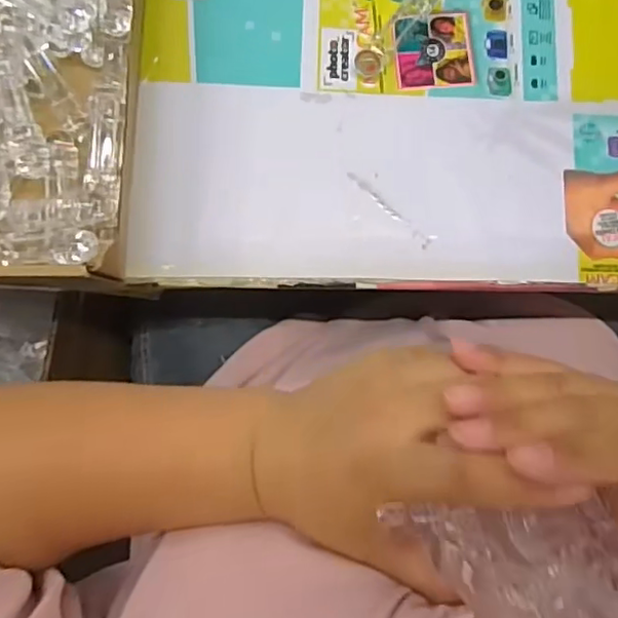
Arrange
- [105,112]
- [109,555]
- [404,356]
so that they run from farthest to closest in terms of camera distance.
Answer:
1. [105,112]
2. [109,555]
3. [404,356]

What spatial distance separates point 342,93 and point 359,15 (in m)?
0.065

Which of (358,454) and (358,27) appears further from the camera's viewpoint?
(358,27)

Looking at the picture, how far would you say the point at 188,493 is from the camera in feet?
0.956

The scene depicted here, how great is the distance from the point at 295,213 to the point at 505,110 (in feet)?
0.596

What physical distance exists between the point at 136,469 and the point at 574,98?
0.392 metres

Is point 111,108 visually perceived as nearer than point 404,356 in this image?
No

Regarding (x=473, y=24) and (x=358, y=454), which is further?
(x=473, y=24)

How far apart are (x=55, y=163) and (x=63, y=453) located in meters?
0.222

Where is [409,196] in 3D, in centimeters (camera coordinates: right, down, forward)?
(7.5, -8.4, 43.2)

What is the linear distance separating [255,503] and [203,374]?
0.881 ft

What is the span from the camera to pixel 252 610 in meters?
0.259

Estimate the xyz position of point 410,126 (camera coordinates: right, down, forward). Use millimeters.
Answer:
(77, -139, 433)

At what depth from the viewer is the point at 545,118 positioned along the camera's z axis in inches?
16.76

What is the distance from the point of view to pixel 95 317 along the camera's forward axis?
23.43 inches

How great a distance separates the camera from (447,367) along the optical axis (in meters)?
0.265

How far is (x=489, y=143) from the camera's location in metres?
0.430

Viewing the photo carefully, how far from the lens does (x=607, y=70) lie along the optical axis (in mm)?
427

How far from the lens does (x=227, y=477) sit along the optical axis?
29.0cm

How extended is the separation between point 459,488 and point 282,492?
0.297ft

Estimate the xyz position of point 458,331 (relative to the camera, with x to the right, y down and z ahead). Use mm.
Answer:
(145, 20, 566)

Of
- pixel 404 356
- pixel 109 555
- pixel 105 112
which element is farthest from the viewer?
pixel 105 112

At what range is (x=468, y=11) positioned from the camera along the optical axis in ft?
1.419
